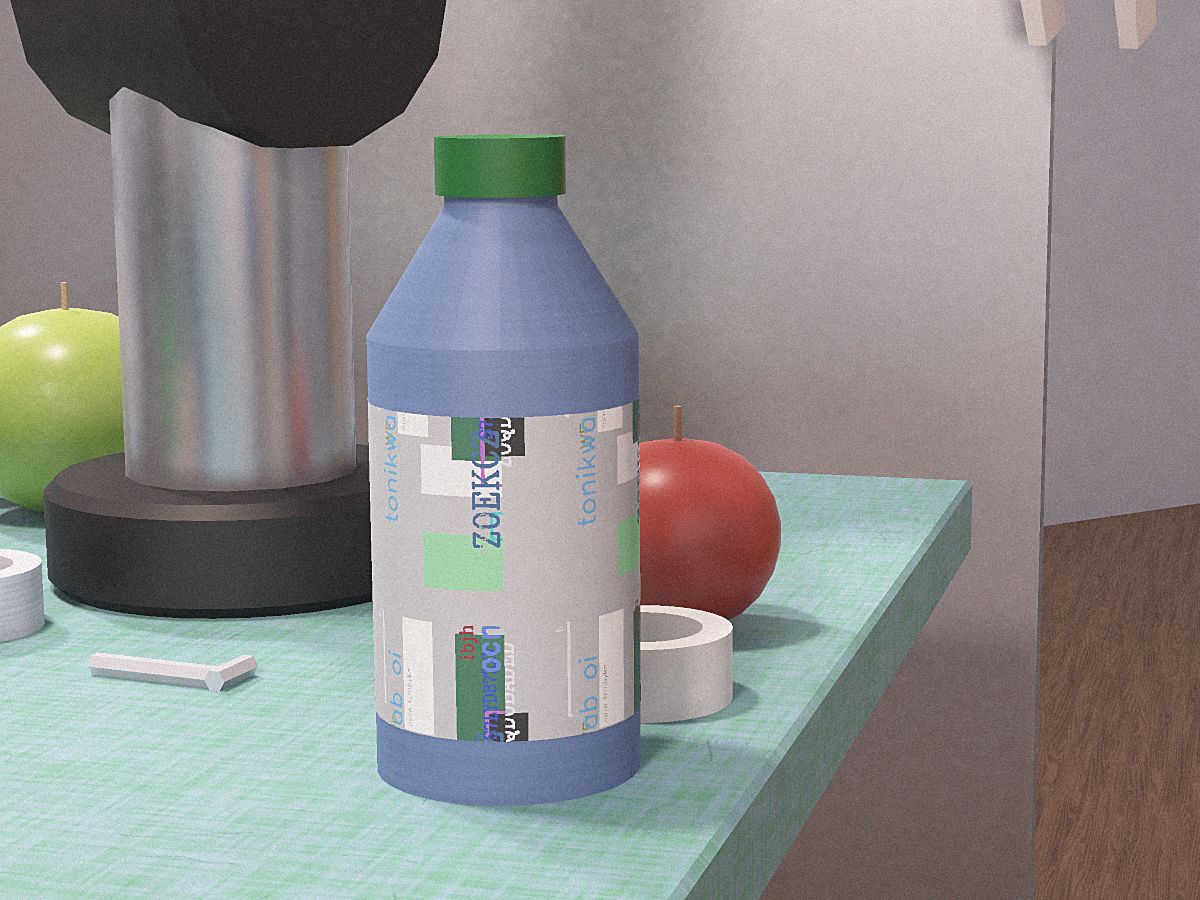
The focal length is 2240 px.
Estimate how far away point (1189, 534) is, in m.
4.322
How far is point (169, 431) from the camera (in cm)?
69.5
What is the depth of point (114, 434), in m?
0.808
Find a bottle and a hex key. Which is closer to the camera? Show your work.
Bottle: pixel (504, 496), depth ≈ 49.1 cm
Hex key: pixel (174, 670), depth ≈ 60.4 cm
Compare the depths: 49.1 < 60.4
Closer to the camera: bottle
